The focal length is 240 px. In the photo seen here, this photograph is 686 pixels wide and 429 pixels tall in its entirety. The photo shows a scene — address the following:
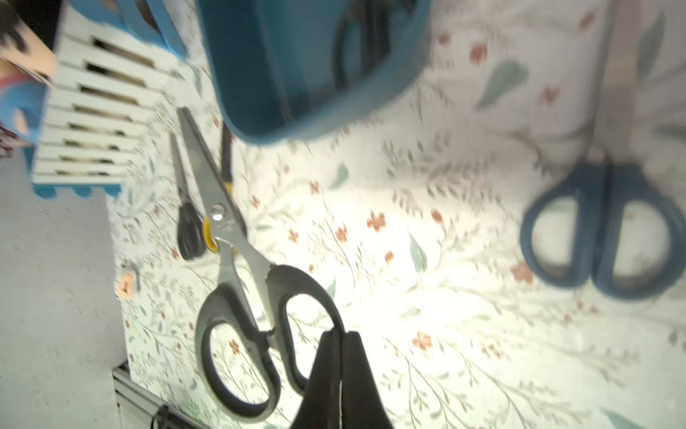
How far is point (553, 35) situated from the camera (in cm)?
14.1

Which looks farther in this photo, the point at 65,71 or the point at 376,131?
the point at 65,71

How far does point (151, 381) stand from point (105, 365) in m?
0.184

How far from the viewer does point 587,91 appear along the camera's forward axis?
135 millimetres

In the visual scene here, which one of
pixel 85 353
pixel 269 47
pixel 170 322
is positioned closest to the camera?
pixel 269 47

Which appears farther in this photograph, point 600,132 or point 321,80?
point 321,80

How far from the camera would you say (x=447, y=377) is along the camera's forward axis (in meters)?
0.187

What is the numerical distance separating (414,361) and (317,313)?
98 mm

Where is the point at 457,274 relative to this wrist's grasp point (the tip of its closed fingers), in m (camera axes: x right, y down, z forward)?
(0.087, -0.007, 0.082)

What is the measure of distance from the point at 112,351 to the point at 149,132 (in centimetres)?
48.2

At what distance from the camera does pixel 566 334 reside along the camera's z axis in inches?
5.90

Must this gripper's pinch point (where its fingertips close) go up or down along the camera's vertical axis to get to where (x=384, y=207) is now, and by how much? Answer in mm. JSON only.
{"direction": "up", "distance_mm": 54}

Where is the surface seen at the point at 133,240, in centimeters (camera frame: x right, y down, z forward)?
(-37.6, 5.1, 43.7)

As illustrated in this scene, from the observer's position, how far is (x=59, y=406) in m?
0.470

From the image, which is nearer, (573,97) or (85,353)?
(573,97)

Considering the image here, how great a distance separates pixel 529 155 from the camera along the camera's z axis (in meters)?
0.151

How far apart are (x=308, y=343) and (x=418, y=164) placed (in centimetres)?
20.1

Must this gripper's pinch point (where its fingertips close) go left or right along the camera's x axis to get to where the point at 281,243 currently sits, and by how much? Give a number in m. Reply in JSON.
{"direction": "left", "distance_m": 0.063}

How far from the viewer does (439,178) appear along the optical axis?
0.178 meters

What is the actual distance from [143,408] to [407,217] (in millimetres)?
623

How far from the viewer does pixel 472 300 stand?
0.175 meters

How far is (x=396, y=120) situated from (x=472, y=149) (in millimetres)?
59

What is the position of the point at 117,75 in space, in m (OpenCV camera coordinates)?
(-0.277, -0.157, 0.298)

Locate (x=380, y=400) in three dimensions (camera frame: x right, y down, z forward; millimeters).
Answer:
(11, 47, 63)

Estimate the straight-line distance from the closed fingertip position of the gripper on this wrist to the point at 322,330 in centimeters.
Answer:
16.1

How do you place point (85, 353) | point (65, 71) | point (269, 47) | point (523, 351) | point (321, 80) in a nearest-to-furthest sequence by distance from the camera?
1. point (523, 351)
2. point (321, 80)
3. point (269, 47)
4. point (65, 71)
5. point (85, 353)

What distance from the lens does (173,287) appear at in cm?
38.3
